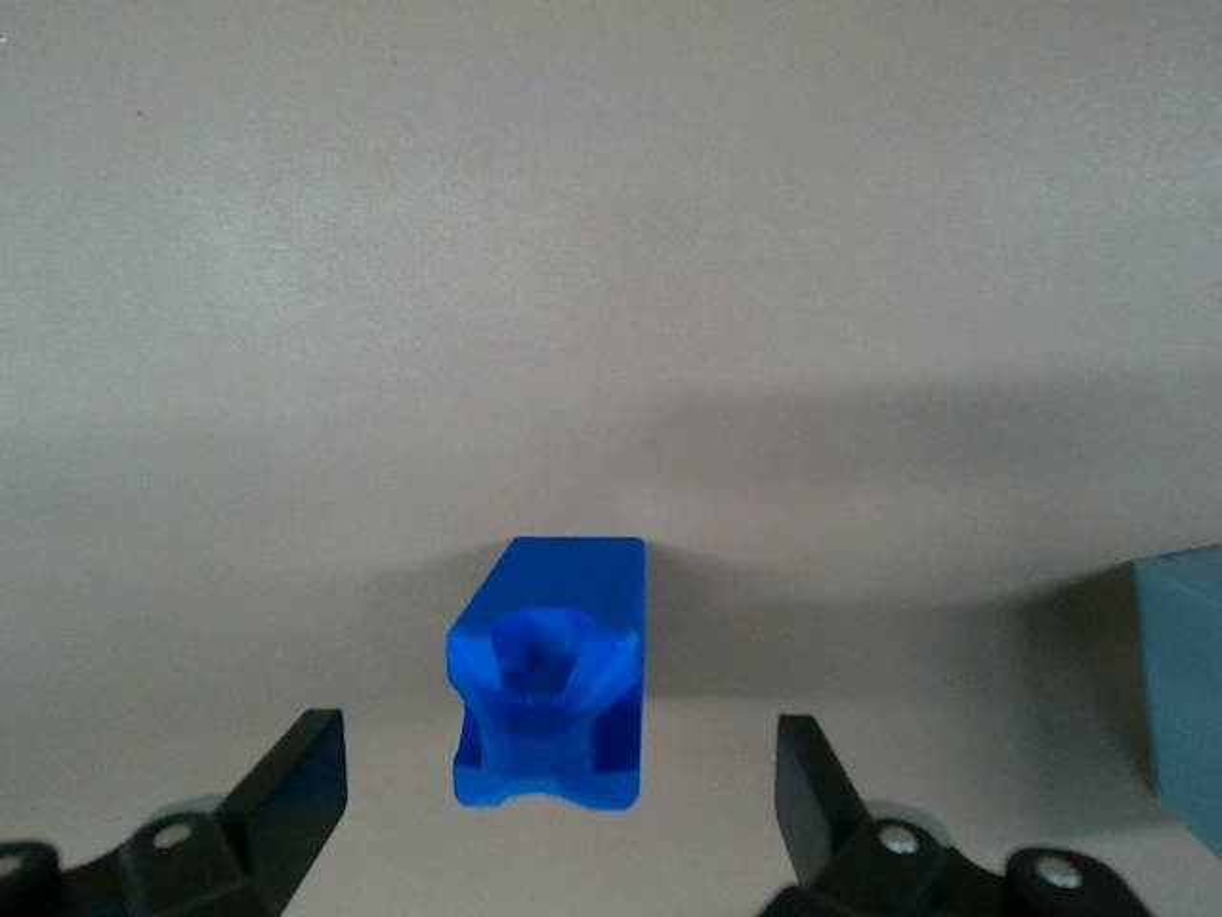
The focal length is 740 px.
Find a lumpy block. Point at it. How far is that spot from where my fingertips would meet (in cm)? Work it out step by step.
Where the fingertips would meet: pixel (573, 712), depth ≈ 15.5 cm
Lumpy block: pixel (550, 681), depth ≈ 16.9 cm
Ahead = object depth - fingertip depth = 16.9 - 15.5 = 1.4 cm
Right of the fingertips ≈ -0.6 cm
Down from the fingertips ≈ -0.2 cm
Distance = sqrt(ahead^2 + right^2 + down^2) = sqrt(1.4^2 + (-0.6)^2 + (-0.2)^2) = 1.5 cm
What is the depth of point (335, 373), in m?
0.24
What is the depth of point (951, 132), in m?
0.22
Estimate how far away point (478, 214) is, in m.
0.23
